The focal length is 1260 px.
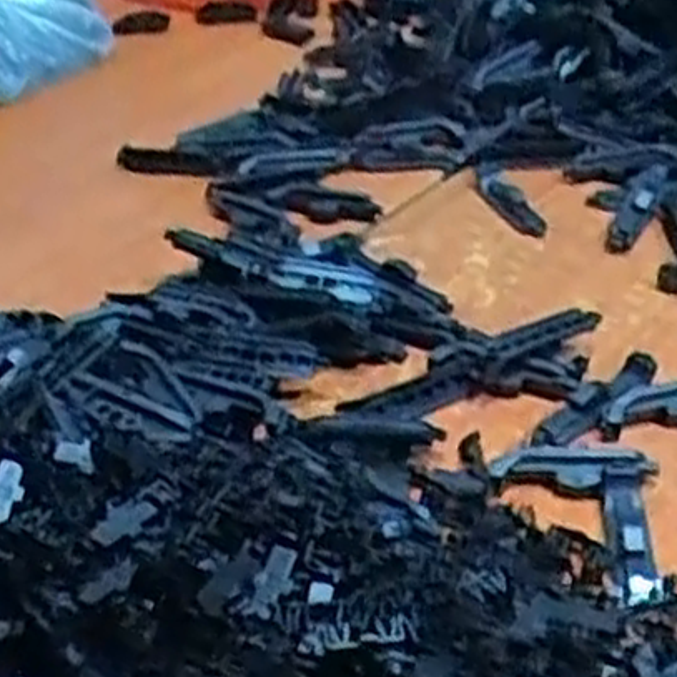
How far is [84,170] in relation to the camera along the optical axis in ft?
2.943

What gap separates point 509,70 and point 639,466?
407 millimetres

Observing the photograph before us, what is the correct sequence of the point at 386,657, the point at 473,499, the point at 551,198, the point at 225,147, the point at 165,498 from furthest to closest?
the point at 225,147
the point at 551,198
the point at 473,499
the point at 165,498
the point at 386,657

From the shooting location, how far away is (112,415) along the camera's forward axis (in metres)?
0.589

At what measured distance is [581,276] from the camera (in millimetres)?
716

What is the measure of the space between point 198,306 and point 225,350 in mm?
50

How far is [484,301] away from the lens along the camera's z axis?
70.8 cm

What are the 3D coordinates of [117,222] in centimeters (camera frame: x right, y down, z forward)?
(-14.6, -7.7, 83.0)

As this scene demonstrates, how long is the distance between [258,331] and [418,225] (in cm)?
17.6

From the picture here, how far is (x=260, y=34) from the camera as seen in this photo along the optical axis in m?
1.071

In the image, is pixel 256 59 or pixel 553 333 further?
pixel 256 59

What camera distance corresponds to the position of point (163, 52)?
1.073 metres

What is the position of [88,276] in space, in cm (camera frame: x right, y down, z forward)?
(-15.3, -3.8, 77.6)

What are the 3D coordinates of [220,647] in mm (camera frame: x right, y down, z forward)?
(-39, 102, 426)

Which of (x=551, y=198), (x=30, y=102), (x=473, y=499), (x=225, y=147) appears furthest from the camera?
(x=30, y=102)

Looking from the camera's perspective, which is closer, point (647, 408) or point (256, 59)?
point (647, 408)

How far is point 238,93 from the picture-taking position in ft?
3.149

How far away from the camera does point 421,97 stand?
87.6 centimetres

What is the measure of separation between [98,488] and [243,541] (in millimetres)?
66

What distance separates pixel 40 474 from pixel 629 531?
0.242 metres

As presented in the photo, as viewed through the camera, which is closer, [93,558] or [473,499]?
[93,558]

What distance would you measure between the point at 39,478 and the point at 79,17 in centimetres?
65.2

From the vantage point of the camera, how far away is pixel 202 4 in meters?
1.122
